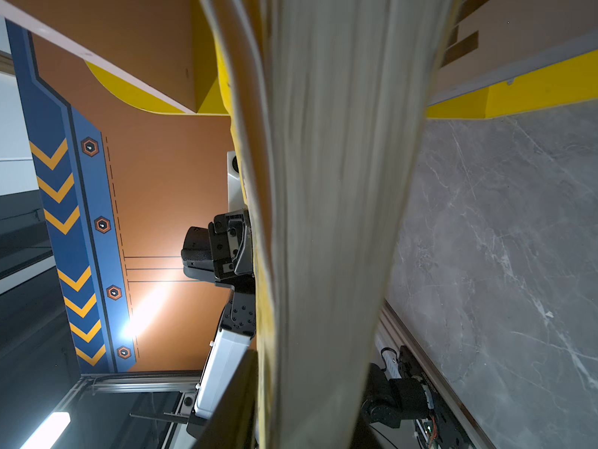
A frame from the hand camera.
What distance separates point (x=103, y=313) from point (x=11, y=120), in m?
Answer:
~1.694 m
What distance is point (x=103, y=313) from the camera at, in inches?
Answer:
29.2 in.
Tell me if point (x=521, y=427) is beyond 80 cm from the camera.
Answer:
no
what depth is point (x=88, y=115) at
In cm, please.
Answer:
Depth: 60.4 cm.
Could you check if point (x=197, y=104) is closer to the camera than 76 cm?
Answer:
yes
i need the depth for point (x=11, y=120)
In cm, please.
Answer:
I'd say 148.9 cm.
